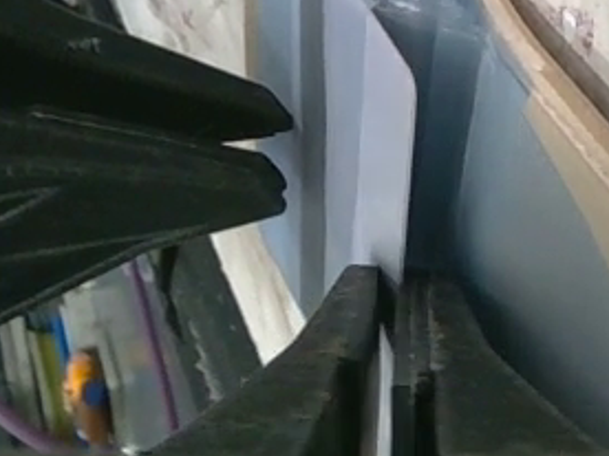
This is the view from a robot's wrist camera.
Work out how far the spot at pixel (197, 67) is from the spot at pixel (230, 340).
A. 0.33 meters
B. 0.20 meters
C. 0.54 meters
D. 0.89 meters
B.
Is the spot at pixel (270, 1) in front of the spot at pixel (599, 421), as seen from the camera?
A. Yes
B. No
B.
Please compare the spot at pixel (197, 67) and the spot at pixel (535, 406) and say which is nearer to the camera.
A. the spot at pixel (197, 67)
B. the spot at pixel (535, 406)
B.
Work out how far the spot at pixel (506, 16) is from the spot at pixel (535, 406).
0.05 meters
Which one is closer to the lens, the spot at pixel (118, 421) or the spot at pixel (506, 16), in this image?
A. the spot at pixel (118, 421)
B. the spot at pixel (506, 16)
B.
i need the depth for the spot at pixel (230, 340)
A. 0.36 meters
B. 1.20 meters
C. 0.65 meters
A.
